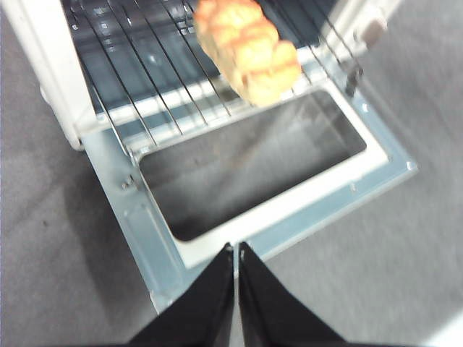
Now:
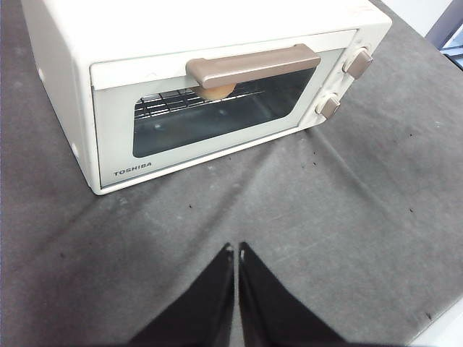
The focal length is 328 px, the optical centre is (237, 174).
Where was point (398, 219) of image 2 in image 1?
[448, 171]
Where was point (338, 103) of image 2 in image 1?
[383, 24]
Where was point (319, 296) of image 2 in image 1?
[347, 265]
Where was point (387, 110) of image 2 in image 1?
[442, 33]
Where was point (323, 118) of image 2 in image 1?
[363, 45]
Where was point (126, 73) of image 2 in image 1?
out of view
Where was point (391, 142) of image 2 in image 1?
[445, 74]
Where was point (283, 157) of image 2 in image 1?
[309, 96]
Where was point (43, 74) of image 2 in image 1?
out of view
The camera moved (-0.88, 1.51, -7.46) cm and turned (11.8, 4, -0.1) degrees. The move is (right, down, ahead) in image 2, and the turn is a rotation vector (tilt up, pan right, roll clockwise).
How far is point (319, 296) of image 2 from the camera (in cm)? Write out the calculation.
In image 1: (347, 265)
Lens distortion: small
Without the rotation = (347, 265) rotated by (-11.8, -4, 0.1) degrees = (330, 341)
Disparity in y = 341 − 296 = 45 px
Pixels from centre = 341 − 174 = 167 px
Depth = (focal length × move down − pixels from centre × move ahead) ÷ disparity = (328 × 1.51 − 167 × (-7.46)) ÷ 45 = (495.28 − (-1245.82)) ÷ 45 = 1741.1 ÷ 45 = 38.7 cm
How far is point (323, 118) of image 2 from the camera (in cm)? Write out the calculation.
In image 1: (363, 45)
Lens distortion: small
Without the rotation = (363, 45) rotated by (-11.8, -4, 0.1) degrees = (331, 120)
Disparity in x = 331 − 323 = 8 px, too small to triangulate
Estimated depth ≈ 53.2 cm
